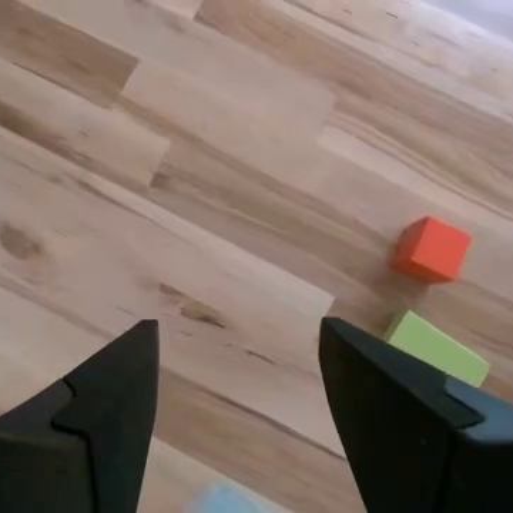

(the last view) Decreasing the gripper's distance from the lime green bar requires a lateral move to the right.
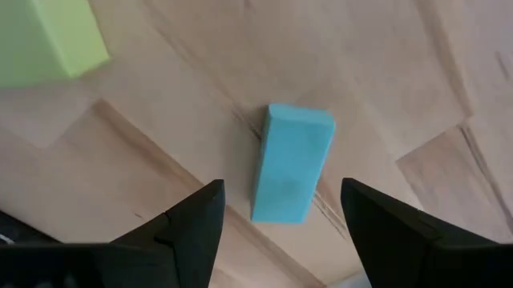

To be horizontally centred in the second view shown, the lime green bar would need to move right.
